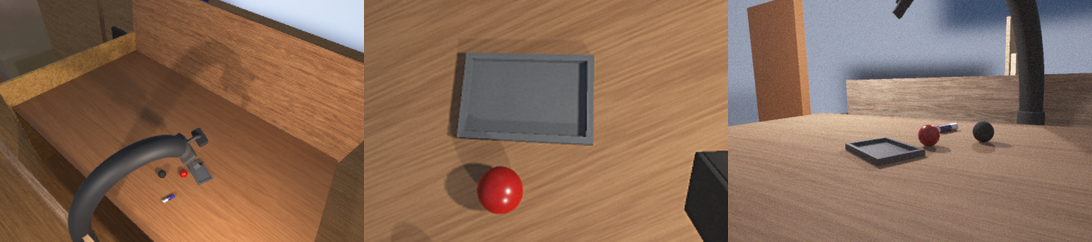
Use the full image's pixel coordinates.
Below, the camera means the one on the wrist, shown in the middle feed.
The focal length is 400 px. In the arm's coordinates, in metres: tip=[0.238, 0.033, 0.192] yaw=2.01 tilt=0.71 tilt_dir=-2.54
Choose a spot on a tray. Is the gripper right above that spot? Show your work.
Tray: at (527, 97)
Where the gripper would land if lowered vertically: (550, 198)
Gap right in the picture ≈ -0.019 m
Gap up in the picture ≈ 0.099 m
Picture right, in the arm's axes = (cos(yaw), sin(yaw)) = (cos(2.01), sin(2.01)) = (-0.425, 0.905)
Picture up, in the arm's axes = (-sin(yaw), cos(yaw)) = (-0.905, -0.425)
Move = gap right × picture right + gap up × picture up = -0.019 × (-0.425, 0.905) + 0.099 × (-0.905, -0.425) = (-0.082, -0.059) m
New position = tip + move = (0.238, 0.033) + (-0.082, -0.059) = (0.156, -0.026) m
Length of the move = √((-0.082)² + (-0.059)²) = 0.101 m
Lined up (within 0.02 m)? 0.101 ≥ 0.02, so no
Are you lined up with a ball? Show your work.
Ball: at (499, 190)
Where the gripper would land if lowered vertically: (550, 198)
Gap right in the picture ≈ -0.041 m
Gap up in the picture ≈ 0.007 m
Picture right, in the arm's axes = (cos(yaw), sin(yaw)) = (cos(2.01), sin(2.01)) = (-0.425, 0.905)
Picture up, in the arm's axes = (-sin(yaw), cos(yaw)) = (-0.905, -0.425)
Move = gap right × picture right + gap up × picture up = -0.041 × (-0.425, 0.905) + 0.007 × (-0.905, -0.425) = (0.011, -0.040) m
New position = tip + move = (0.238, 0.033) + (0.011, -0.040) = (0.249, -0.007) m
Length of the move = √(0.011² + (-0.040)²) = 0.041 m
Lined up (within 0.02 m)? 0.041 ≥ 0.02, so no
